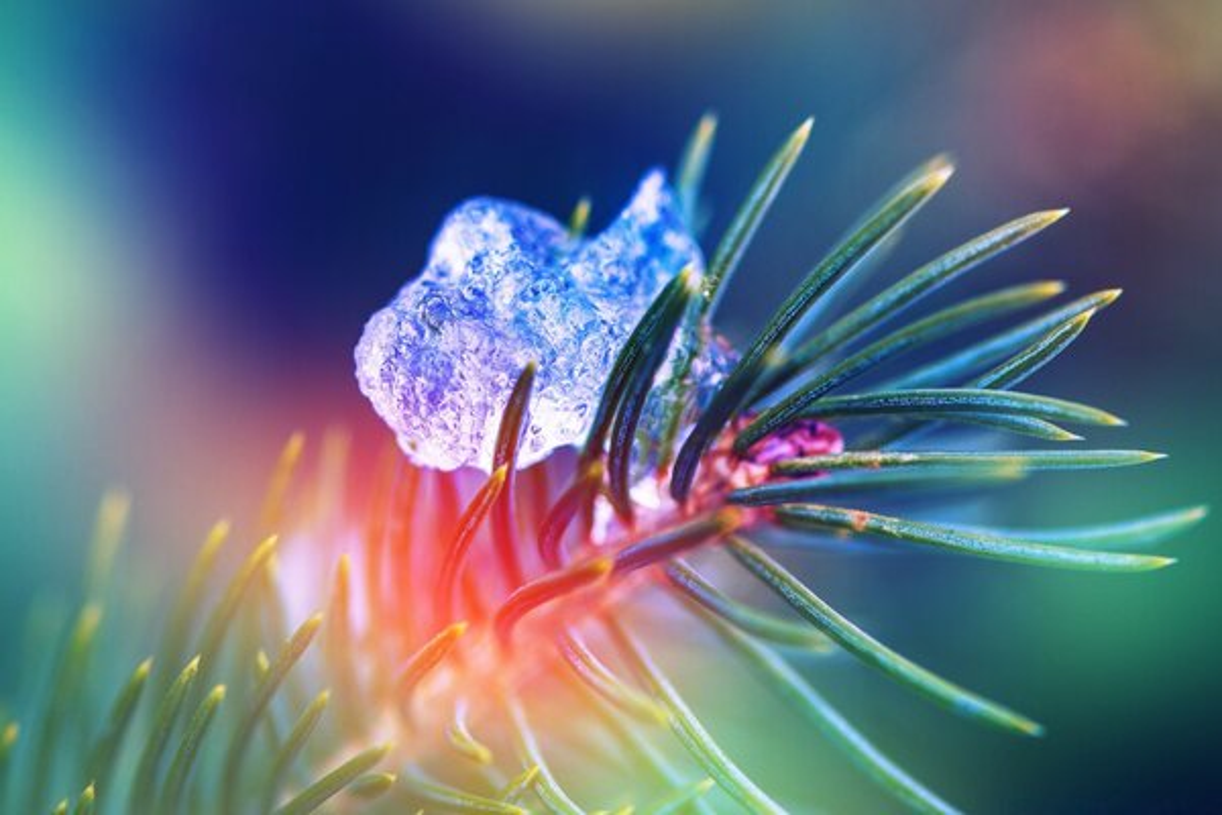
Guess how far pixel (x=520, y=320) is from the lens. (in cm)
6.4

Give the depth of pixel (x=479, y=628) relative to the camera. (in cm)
7.3

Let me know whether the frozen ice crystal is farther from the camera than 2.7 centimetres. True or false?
True

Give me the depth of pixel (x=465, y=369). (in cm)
6.4

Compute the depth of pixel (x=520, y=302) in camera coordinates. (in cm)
6.4

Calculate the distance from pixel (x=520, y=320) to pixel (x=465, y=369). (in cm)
0.3

